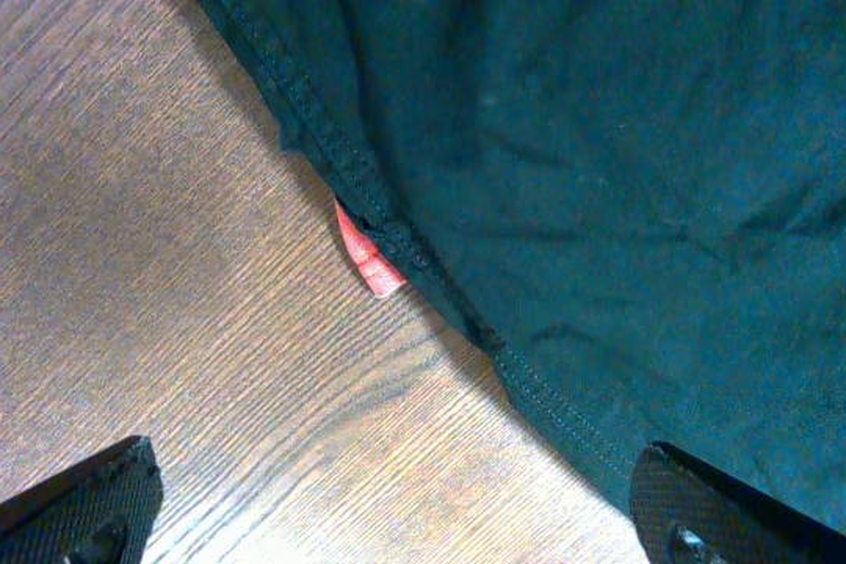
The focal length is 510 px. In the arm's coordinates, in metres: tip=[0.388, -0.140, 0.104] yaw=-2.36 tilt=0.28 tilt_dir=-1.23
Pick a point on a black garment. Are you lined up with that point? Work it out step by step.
Black garment: pixel (610, 163)
Where the gripper would land: (361, 316)
Offset right in the image ≈ 0.099 m
Offset up in the image ≈ 0.061 m
Image right, in the arm's axes = (cos(yaw), sin(yaw)) = (cos(-2.36), sin(-2.36)) = (-0.710, -0.704)
Image up, in the arm's axes = (-sin(yaw), cos(yaw)) = (0.704, -0.710)
Move = offset right * image right + offset up * image up = 0.099 * (-0.710, -0.704) + 0.061 * (0.704, -0.710) = (-0.027, -0.113) m
Target = tip + move = (0.388, -0.140) + (-0.027, -0.113) = (0.361, -0.253) m
Length of the move = sqrt((-0.027)^2 + (-0.113)^2) = 0.116 m
Lined up (within 0.02 m)? 0.116 >= 0.02, so no
